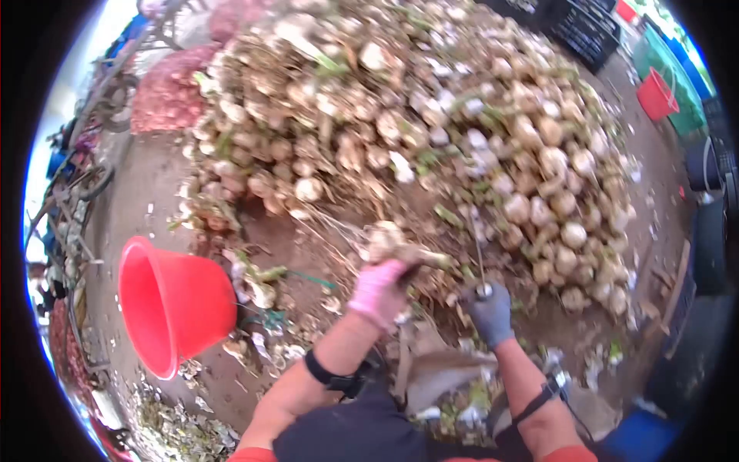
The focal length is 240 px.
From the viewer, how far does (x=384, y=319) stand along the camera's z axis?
0.920 ft

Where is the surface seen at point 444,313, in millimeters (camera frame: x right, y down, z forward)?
(125, 175, 449)

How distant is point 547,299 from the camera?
436 millimetres

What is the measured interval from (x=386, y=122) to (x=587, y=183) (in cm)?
43.4

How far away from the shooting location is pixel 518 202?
16.57 inches

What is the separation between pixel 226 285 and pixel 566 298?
802 millimetres

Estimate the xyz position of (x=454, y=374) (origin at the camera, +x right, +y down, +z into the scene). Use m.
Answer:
(0.153, 0.313, 0.418)

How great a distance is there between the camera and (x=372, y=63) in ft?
1.238

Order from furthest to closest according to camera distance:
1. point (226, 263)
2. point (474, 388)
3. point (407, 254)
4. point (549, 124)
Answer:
1. point (226, 263)
2. point (474, 388)
3. point (549, 124)
4. point (407, 254)

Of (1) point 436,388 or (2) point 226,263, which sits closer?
(1) point 436,388

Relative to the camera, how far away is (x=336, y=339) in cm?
26.8

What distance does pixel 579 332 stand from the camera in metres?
0.412

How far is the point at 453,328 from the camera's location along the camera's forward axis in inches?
17.41

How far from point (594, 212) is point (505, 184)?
0.231 metres

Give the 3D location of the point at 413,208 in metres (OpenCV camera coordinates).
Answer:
(0.063, -0.041, 0.495)

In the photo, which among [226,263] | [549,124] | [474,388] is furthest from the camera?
[226,263]

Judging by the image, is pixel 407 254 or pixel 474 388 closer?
pixel 407 254

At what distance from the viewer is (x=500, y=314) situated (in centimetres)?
32.6

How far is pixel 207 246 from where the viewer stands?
55.7cm

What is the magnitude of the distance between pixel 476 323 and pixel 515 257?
19.5 centimetres

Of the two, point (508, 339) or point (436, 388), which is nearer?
point (508, 339)

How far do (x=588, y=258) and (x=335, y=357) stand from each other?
1.633 ft

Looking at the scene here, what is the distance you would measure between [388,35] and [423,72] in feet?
0.502
